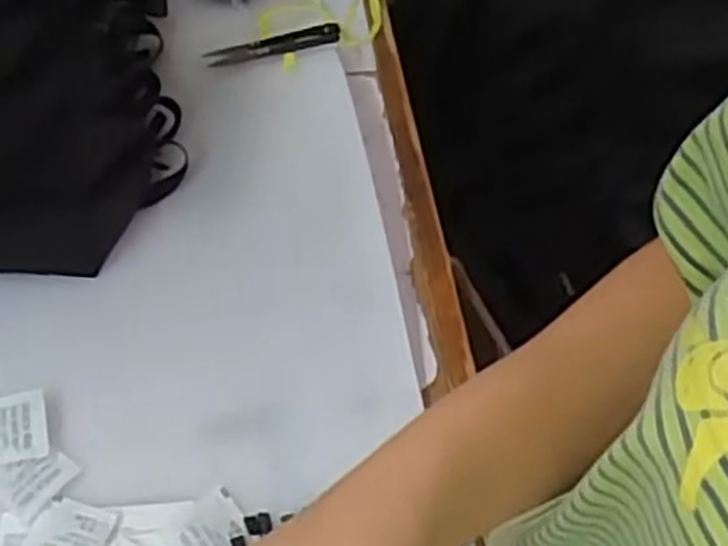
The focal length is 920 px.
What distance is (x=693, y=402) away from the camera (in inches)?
10.27

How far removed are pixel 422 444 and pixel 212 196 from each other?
1.010 feet

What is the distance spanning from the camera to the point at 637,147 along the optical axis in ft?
3.128

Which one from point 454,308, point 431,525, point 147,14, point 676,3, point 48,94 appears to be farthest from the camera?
point 676,3

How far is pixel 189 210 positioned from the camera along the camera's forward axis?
575 millimetres

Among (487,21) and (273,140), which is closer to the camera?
(273,140)

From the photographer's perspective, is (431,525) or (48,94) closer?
(431,525)

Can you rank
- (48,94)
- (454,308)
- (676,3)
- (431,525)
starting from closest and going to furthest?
(431,525), (48,94), (454,308), (676,3)

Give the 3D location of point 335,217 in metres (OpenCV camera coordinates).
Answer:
(-0.019, -0.036, 0.591)

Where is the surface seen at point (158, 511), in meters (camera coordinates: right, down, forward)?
(-0.105, 0.122, 0.472)

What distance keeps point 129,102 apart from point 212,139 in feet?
0.205

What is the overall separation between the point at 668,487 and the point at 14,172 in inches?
14.66

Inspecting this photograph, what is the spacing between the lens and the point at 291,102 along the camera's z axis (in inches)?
25.05

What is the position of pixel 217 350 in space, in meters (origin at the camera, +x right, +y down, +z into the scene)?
(-0.084, 0.044, 0.524)

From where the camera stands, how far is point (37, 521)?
466mm

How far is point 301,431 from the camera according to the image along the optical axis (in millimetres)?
509

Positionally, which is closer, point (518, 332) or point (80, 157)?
point (80, 157)

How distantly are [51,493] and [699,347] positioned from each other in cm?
34.1

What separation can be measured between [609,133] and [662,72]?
8.1 centimetres

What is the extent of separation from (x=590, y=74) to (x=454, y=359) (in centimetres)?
52.3

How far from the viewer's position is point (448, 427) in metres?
0.325

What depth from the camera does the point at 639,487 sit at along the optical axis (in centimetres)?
28.5

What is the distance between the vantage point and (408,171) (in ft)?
2.067
